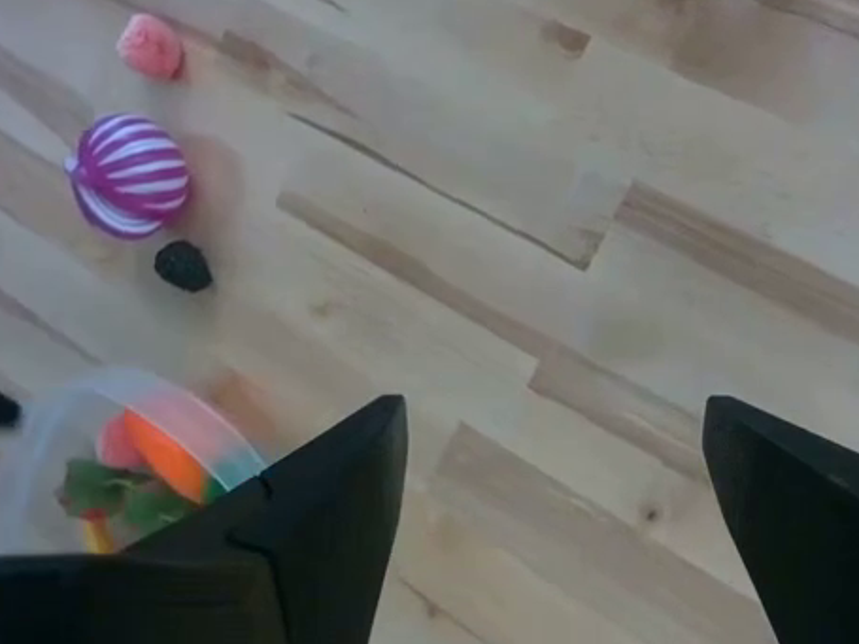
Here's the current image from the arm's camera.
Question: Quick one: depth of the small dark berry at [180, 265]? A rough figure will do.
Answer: Depth: 30 cm.

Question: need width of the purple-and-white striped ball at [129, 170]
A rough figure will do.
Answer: Around 5 cm across.

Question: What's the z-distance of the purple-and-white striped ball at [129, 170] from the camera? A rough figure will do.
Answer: Estimated at 28 cm.

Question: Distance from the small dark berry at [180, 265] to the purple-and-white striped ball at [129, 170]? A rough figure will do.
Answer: Roughly 5 cm in a straight line.

